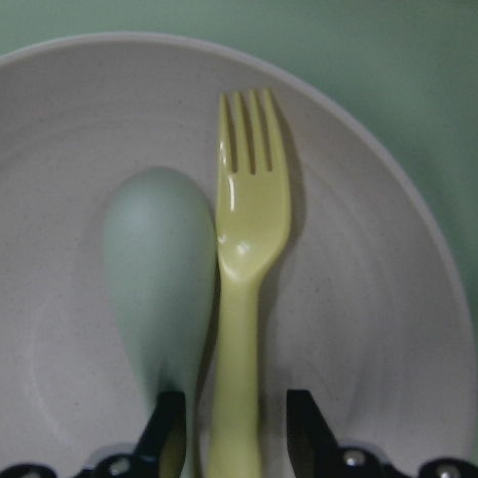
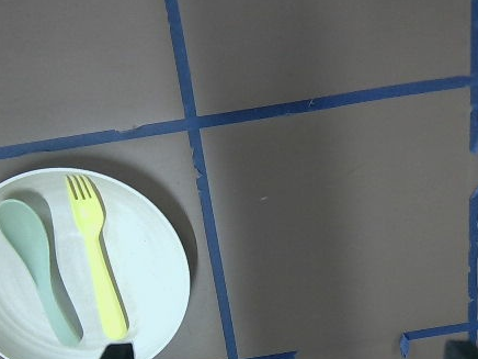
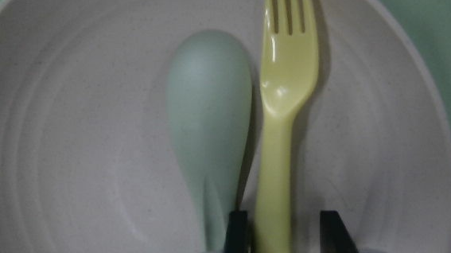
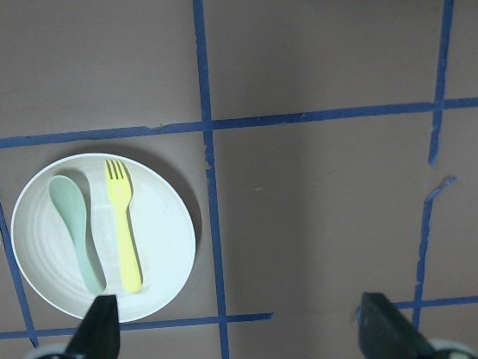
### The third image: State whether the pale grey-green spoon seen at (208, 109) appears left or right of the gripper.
Left

